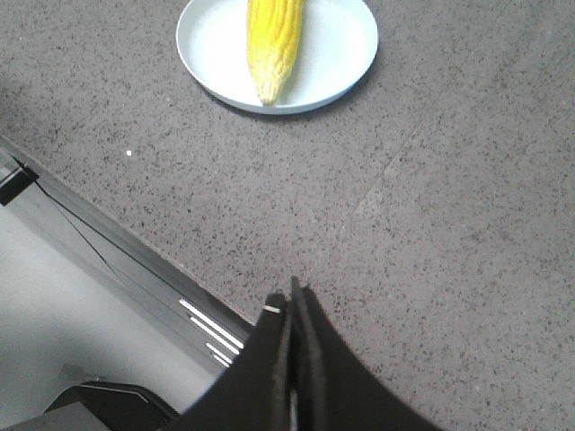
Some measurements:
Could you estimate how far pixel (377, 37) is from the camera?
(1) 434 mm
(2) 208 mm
1
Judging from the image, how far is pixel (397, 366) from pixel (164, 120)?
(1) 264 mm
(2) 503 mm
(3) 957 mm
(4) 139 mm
1
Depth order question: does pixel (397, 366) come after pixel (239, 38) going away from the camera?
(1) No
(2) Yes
1
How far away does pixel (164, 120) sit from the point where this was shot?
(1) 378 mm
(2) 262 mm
1
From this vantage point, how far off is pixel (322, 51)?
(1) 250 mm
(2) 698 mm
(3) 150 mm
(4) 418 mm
4
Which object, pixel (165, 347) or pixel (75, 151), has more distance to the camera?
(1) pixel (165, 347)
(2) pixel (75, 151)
1
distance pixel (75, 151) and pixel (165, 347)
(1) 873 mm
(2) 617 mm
1
